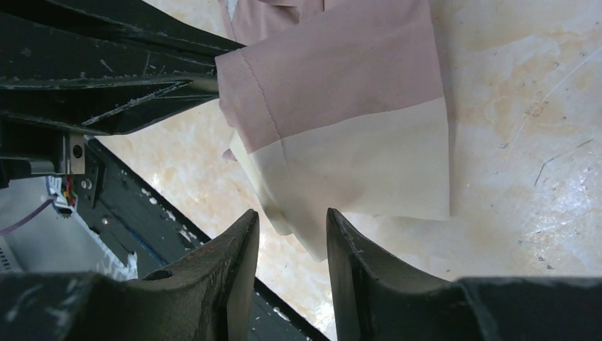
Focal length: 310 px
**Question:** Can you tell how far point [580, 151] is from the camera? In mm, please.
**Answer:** The depth is 150 mm.

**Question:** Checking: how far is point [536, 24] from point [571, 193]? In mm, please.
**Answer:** It's about 87 mm.

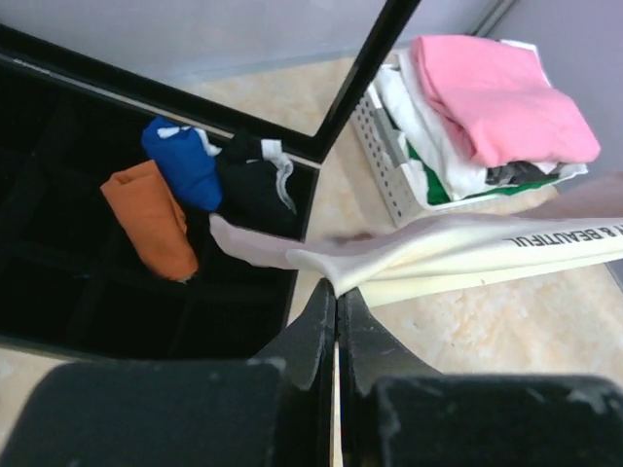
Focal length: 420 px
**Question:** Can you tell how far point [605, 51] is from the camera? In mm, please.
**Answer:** The depth is 618 mm.

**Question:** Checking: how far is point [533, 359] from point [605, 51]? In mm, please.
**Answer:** It's about 485 mm.

